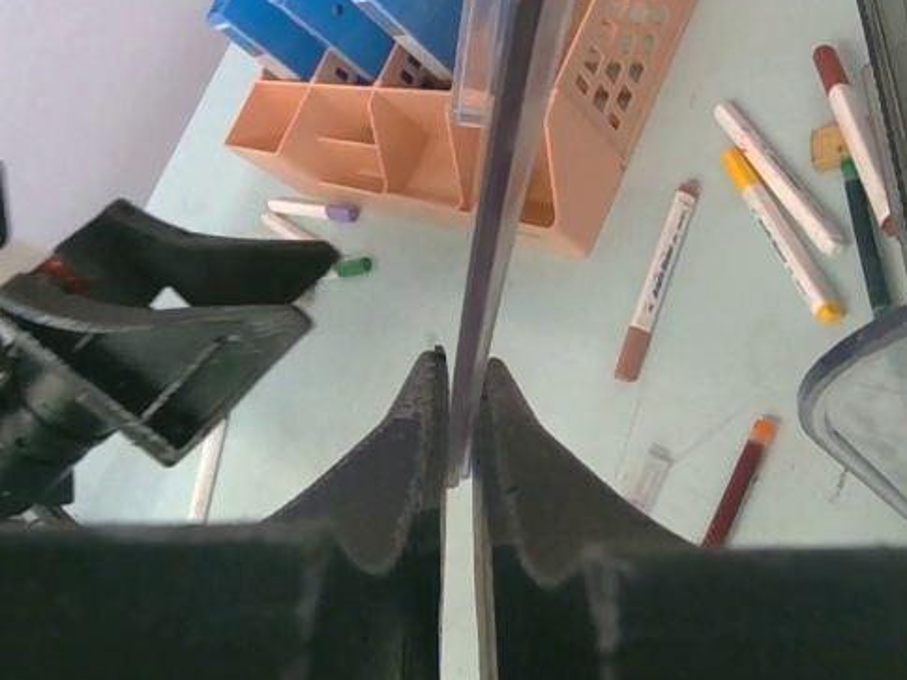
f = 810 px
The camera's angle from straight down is 43°.
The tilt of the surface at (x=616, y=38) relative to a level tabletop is 88°.
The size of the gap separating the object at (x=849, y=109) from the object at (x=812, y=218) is 1.8 cm.
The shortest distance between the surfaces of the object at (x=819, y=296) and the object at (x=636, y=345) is 2.4 cm.
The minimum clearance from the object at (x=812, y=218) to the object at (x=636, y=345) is 3.2 cm.
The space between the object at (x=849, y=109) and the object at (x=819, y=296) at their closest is 3.6 cm.
